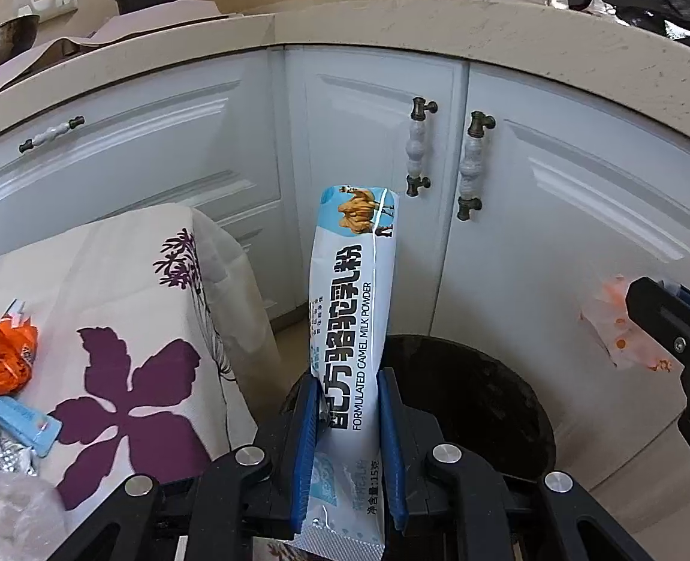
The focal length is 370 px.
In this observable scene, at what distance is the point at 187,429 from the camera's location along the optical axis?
0.146 meters

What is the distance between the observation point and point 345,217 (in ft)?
0.434

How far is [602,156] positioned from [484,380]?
274 mm

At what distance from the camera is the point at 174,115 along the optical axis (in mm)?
527

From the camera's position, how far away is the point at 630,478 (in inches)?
11.15

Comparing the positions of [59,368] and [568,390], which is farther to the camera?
[568,390]

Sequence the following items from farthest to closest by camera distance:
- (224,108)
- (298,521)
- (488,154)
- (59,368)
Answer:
(224,108) > (488,154) > (59,368) > (298,521)

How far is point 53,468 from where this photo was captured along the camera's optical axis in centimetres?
11.8

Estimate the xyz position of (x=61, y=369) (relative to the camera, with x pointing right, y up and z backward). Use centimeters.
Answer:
(-16.8, -5.1, -16.5)

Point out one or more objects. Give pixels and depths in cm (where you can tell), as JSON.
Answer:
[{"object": "orange wrapper", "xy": [3, 359]}, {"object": "blue sachet", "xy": [21, 419]}, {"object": "stone counter", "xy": [462, 29], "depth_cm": 26.2}, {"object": "floral cloth", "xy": [132, 335], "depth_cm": 18.8}, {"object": "black trash bin", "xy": [498, 407], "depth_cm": 38.0}]

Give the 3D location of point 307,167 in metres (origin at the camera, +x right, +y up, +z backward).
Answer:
(-0.070, 0.213, -0.670)

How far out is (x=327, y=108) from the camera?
541mm

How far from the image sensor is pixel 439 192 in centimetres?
41.4

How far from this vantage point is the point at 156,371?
168 millimetres

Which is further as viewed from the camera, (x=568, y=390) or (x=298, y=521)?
(x=568, y=390)

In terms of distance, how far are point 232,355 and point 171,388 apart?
26.3cm

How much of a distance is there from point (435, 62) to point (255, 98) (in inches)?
14.97

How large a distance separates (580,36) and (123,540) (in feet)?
1.097
